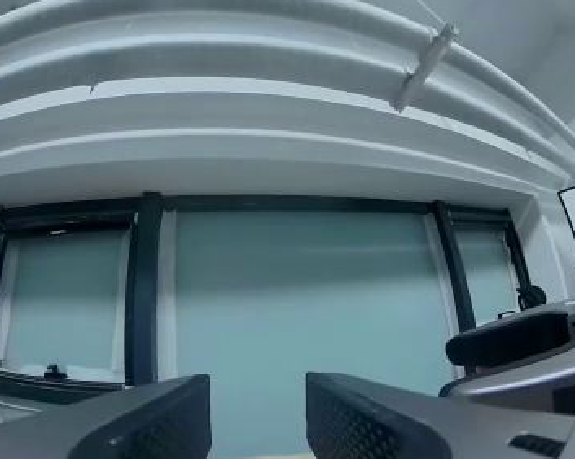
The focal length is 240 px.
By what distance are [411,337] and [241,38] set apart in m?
1.480

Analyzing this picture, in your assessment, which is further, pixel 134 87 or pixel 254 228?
pixel 254 228

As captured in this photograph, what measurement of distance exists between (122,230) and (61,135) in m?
0.520

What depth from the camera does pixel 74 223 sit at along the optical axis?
91.0cm

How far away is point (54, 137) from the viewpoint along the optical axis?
78.8cm

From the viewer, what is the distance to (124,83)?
29.68 inches

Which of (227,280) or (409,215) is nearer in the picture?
(227,280)

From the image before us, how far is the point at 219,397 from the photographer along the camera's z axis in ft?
2.830

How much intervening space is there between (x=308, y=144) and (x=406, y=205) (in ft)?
2.482

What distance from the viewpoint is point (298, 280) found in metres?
1.136

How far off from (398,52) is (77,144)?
1.281 meters

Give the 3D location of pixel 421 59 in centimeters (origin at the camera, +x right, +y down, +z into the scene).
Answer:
(50.2, -63.9, 78.1)

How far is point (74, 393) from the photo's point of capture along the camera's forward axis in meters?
0.654

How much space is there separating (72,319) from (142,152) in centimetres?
81.0

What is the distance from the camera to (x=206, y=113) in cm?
92.0

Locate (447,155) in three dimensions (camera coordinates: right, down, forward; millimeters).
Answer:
(882, -421, 1236)

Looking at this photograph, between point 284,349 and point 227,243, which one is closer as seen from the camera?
point 284,349

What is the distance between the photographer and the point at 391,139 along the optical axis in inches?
45.26

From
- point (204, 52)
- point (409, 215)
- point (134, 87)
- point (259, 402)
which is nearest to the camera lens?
point (204, 52)

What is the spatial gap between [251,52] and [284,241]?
0.806m

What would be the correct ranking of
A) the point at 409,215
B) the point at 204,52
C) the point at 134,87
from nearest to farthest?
the point at 204,52, the point at 134,87, the point at 409,215

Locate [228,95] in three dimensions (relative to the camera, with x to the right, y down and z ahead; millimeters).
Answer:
(-217, -524, 881)

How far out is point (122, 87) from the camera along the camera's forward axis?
762 millimetres
